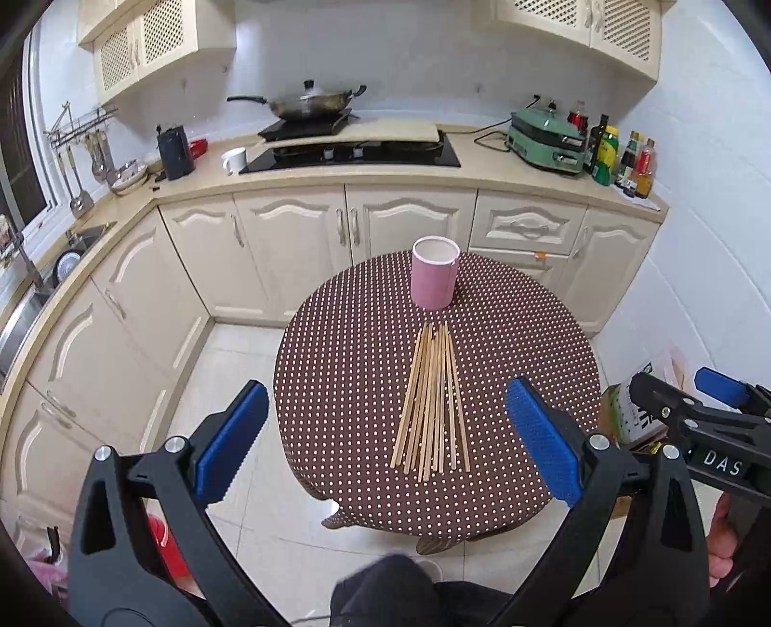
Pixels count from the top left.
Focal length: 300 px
Jaw opening for the empty pink cup? -> Best guess: 7.9 cm.
How long is the empty pink cup, measured along its longest visible side? -> 13.7 cm end to end.
The table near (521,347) is how far from the camera? -> Roughly 47.2 cm from the viewpoint.
